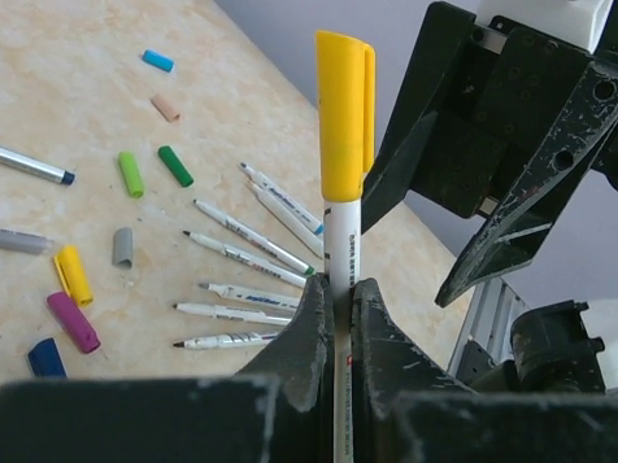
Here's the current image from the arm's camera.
1. Of the white-barrelled pen near (344, 252) and the point at (466, 177), which one is farther from the camera? Tell me briefly.
Probably the point at (466, 177).
2. Measure how far the point at (578, 249) and the white-barrelled pen near (344, 252) are from each other. Report lengths in cm. Tell me briefly.
~69.4 centimeters
3. What is the true 3D distance from the point at (320, 22) to the point at (583, 269)? Report lengths in cm. Answer in a sentence.
It comes to 53.5 centimeters.
4. dist the point at (512, 91) to the point at (440, 186)? Report lengths in cm. Tell me briefly.
~6.3 centimeters
5. I'd like to know which is nearer the camera: the point at (440, 186) or the point at (583, 269). Answer in a sentence.
The point at (440, 186) is in front.
6. camera to the point at (512, 91) distance pls
Report lengths in cm. Answer in a sentence.
The camera is 23.4 centimeters from the point at (512, 91).
